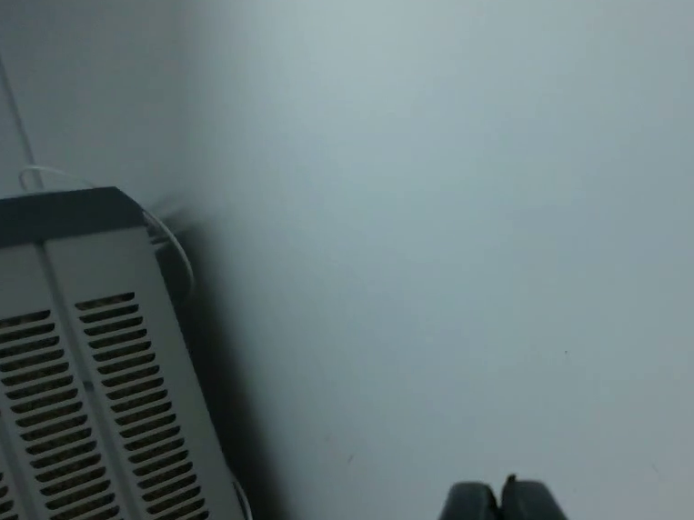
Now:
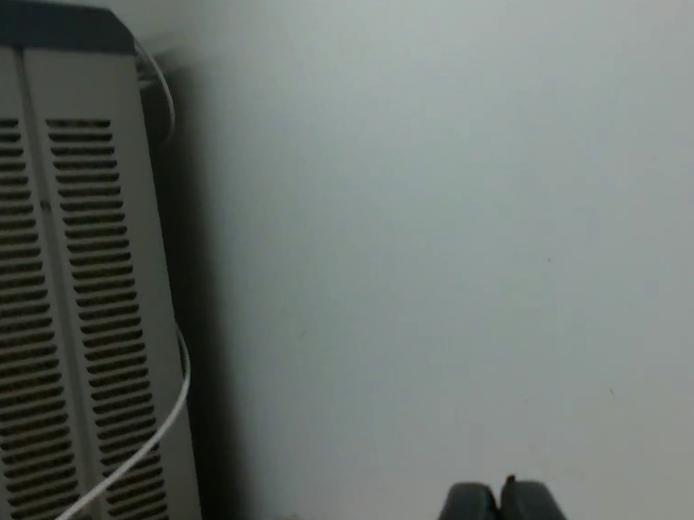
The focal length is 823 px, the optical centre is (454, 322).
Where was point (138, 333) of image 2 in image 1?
[196, 489]
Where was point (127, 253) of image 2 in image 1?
[172, 414]
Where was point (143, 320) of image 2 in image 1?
[198, 476]
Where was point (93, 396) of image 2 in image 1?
out of view
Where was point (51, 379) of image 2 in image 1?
out of view
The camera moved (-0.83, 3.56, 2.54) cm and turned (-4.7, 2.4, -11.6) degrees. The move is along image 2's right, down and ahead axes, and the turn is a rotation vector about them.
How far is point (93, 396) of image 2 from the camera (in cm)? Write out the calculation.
Same point in image 1: out of view, so can't triangulate
Estimated depth: about 97.1 cm
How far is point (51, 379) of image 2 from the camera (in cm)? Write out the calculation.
Same point in image 1: out of view, so can't triangulate
Estimated depth: about 93.4 cm
